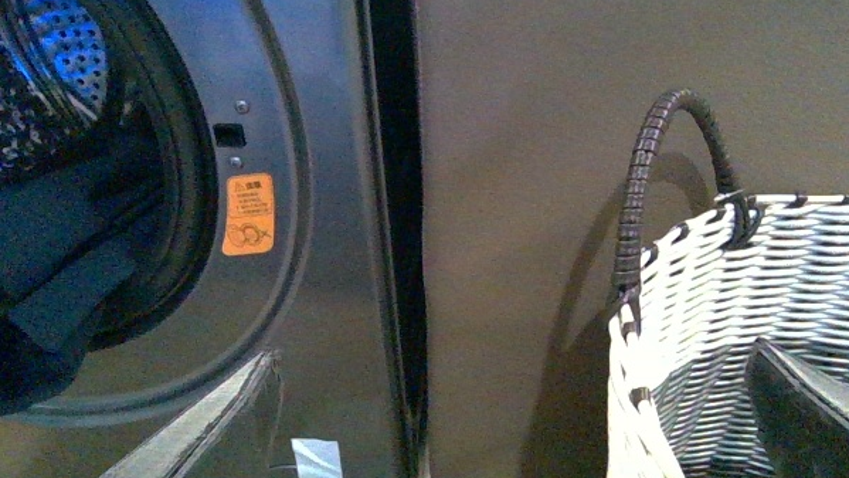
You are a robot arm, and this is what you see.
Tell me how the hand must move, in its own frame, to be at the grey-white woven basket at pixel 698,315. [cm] 13.0 cm to the right, 13.2 cm down and 17.7 cm forward
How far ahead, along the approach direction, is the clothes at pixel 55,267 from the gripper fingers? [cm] 23.0 cm
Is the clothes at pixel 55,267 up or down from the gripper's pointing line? down
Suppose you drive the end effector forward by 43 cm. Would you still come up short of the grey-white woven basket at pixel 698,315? no
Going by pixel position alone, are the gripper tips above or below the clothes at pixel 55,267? below
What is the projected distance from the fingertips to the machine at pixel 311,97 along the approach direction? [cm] 22.8 cm
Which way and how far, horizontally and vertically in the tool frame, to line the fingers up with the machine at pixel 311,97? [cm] 8.7 cm to the left and 2.2 cm down
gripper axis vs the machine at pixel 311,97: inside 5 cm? no
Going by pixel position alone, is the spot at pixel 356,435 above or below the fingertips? below
